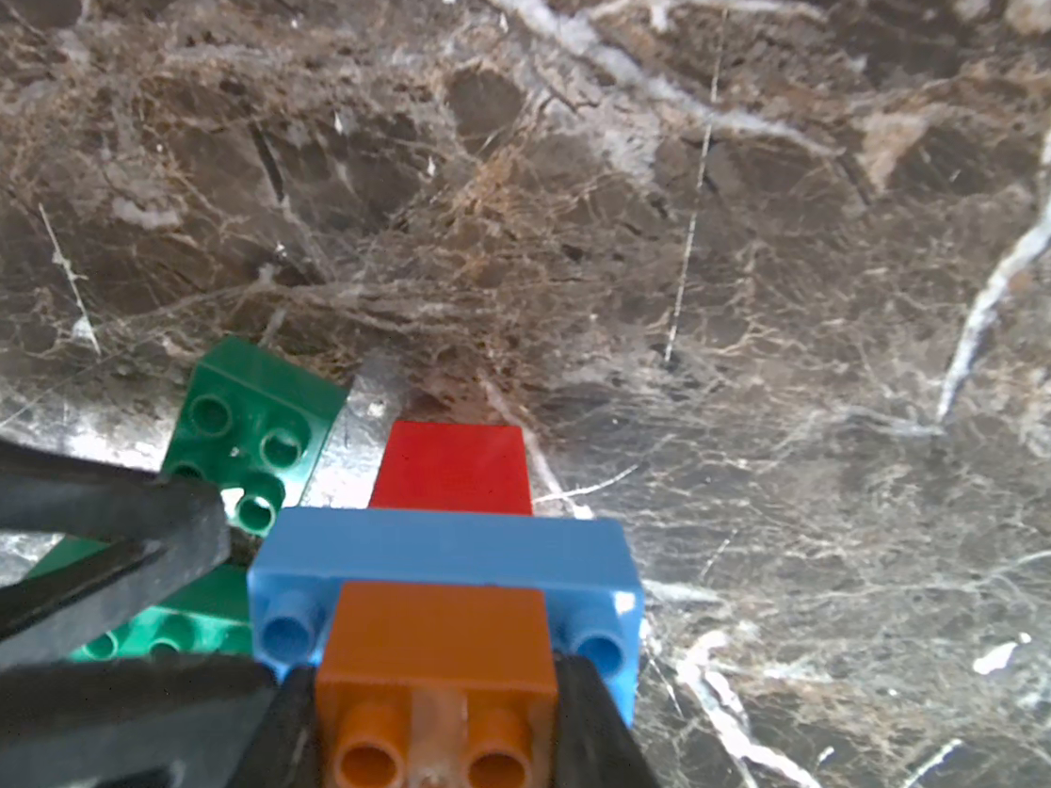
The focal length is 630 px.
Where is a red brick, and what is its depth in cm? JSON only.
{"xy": [453, 468], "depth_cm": 13.9}
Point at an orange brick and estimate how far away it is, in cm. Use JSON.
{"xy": [434, 633], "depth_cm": 9.0}
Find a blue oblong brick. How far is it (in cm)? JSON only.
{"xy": [444, 546], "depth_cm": 10.9}
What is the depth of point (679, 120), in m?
0.135
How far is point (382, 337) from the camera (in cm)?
15.2
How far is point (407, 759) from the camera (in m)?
0.081
